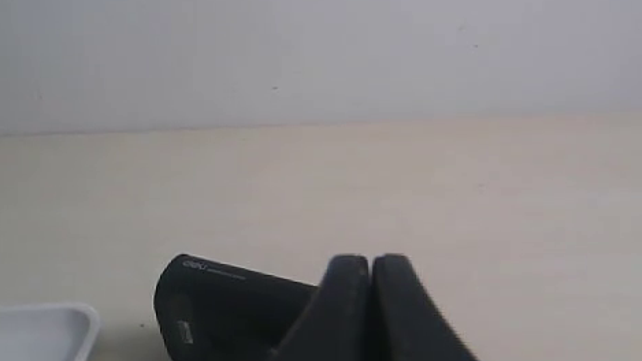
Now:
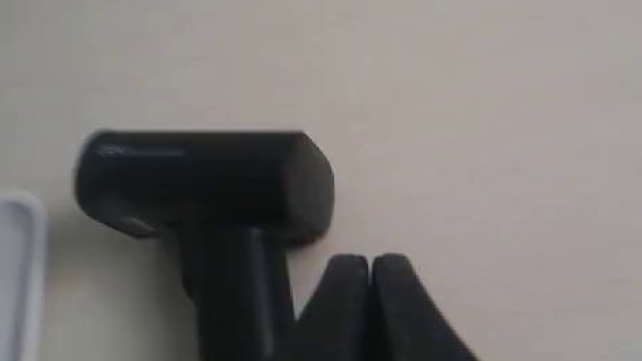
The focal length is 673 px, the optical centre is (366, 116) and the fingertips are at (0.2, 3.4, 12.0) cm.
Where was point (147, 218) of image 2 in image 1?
[195, 330]
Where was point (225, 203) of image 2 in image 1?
[262, 318]
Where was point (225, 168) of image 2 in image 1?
[271, 292]
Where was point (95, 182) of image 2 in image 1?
[172, 284]
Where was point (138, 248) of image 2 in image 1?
out of view
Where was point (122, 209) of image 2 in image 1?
[183, 313]
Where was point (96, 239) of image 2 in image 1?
[132, 357]
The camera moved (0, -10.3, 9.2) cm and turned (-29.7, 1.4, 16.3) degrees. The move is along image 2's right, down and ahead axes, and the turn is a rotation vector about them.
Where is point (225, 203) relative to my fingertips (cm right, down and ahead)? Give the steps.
In image 1: (262, 318)
Lens distortion: small
With the camera's turn undone = (262, 318) rotated by (29.7, -1.4, -16.3) degrees = (258, -11)
Shift in y = -11 - 203 = -214 px
Pixels from centre = -11 - 116 = -127 px
Depth = (focal length * move down - pixels from centre * move ahead) / shift = (673 * (-10.3) - (-127) * 9.2) / (-214) = (-6931.9 - (-1168.4)) / (-214) = -5763.5 / (-214) = 26.9 cm
Right of the camera = (x - centre x) * depth / focal length = (225 - 366) * 26.9 / 673 = -5.6 cm
Down from the camera = (y - centre y) * depth / focal length = (203 - 116) * 26.9 / 673 = 3.5 cm
Offset = (right, down, depth) - fingertips = (-5.6, 3.5, 26.9) - (0.2, 3.4, 12.0) = (-5.8, 0.1, 14.9) cm
Between the fingers? no
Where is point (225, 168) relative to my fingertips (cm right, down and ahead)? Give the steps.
In image 1: (271, 292)
Lens distortion: small
With the camera's turn undone = (271, 292) rotated by (29.7, -1.4, -16.3) degrees = (258, -38)
Shift in y = -38 - 168 = -206 px
Pixels from centre = -38 - 116 = -154 px
Depth = (focal length * move down - pixels from centre * move ahead) / shift = (673 * (-10.3) - (-154) * 9.2) / (-206) = (-6931.9 - (-1416.8)) / (-206) = -5515.1 / (-206) = 26.8 cm
Right of the camera = (x - centre x) * depth / focal length = (225 - 366) * 26.8 / 673 = -5.6 cm
Down from the camera = (y - centre y) * depth / focal length = (168 - 116) * 26.8 / 673 = 2.1 cm
Offset = (right, down, depth) - fingertips = (-5.6, 2.1, 26.8) - (0.2, 3.4, 12.0) = (-5.8, -1.3, 14.8) cm
Between the fingers? no
